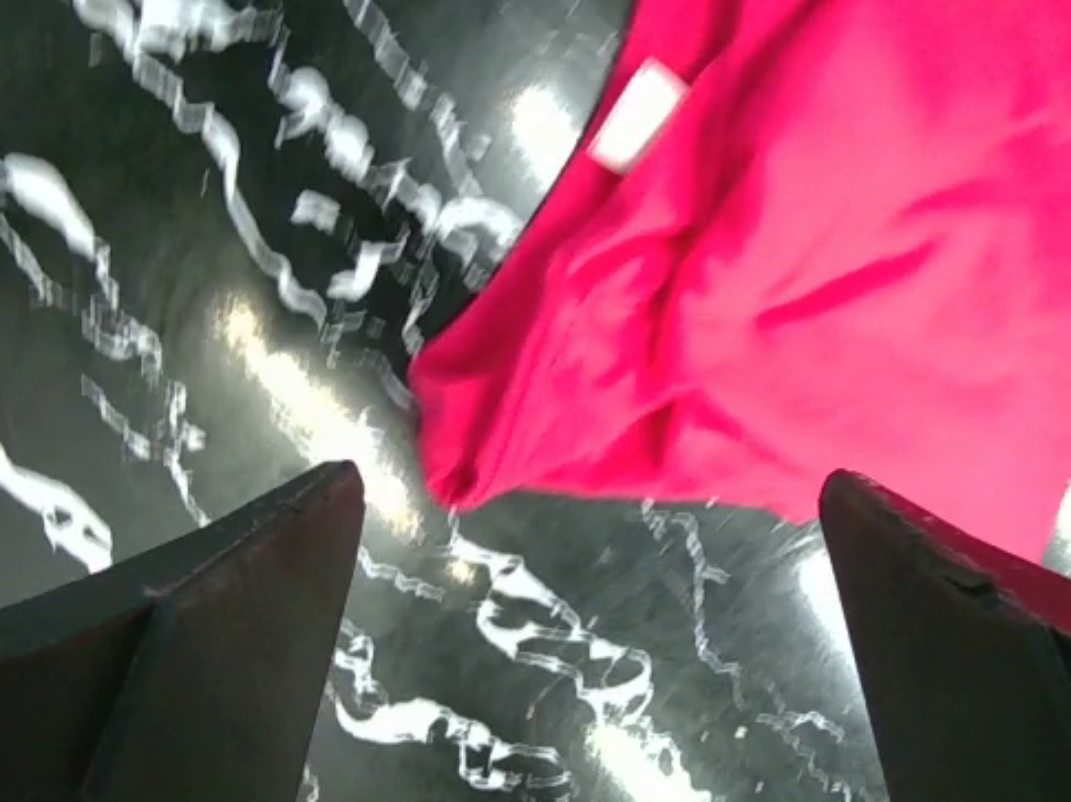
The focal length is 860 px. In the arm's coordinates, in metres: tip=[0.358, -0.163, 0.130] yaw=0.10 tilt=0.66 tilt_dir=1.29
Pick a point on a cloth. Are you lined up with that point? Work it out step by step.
Cloth: at (902, 252)
Spot straight below the gripper: (500, 362)
Error right in the image ~ 0.118 m
Error up in the image ~ 0.028 m
Image right, in the arm's axes = (cos(yaw), sin(yaw)) = (cos(0.10), sin(0.10)) = (0.995, 0.100)
Image up, in the arm's axes = (-sin(yaw), cos(yaw)) = (-0.100, 0.995)
Move = error right * image right + error up * image up = 0.118 * (0.995, 0.100) + 0.028 * (-0.100, 0.995) = (0.115, 0.040) m
Goal = tip + move = (0.358, -0.163) + (0.115, 0.040) = (0.473, -0.123) m
Length of the move = sqrt(0.115**2 + 0.040**2) = 0.122 m
Lined up (within 0.02 m)? 0.122 >= 0.02, so no
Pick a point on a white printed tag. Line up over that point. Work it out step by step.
White printed tag: at (656, 91)
Spot straight below the gripper: (500, 362)
Error right in the image ~ 0.045 m
Error up in the image ~ 0.073 m
Image right, in the arm's axes = (cos(yaw), sin(yaw)) = (cos(0.10), sin(0.10)) = (0.995, 0.100)
Image up, in the arm's axes = (-sin(yaw), cos(yaw)) = (-0.100, 0.995)
Move = error right * image right + error up * image up = 0.045 * (0.995, 0.100) + 0.073 * (-0.100, 0.995) = (0.037, 0.077) m
Goal = tip + move = (0.358, -0.163) + (0.037, 0.077) = (0.395, -0.086) m
Length of the move = sqrt(0.037**2 + 0.077**2) = 0.085 m
Lined up before moving (within 0.02 m)? 0.085 >= 0.02, so no
